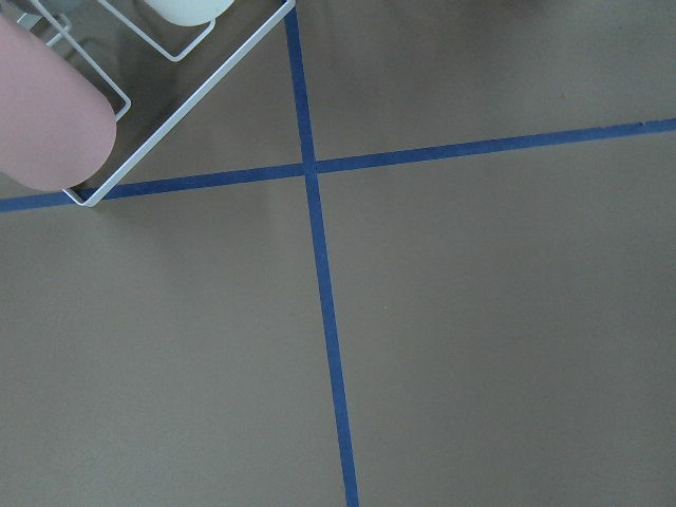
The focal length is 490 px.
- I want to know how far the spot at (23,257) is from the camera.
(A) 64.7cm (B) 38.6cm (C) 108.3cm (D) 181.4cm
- B
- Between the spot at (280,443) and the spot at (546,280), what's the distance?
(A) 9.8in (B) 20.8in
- A
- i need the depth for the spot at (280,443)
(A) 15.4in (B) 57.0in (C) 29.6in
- A
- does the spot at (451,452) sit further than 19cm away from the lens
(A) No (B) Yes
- B
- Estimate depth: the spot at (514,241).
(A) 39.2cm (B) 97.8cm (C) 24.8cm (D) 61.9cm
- A
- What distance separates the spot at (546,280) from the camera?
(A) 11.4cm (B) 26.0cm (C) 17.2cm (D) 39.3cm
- D
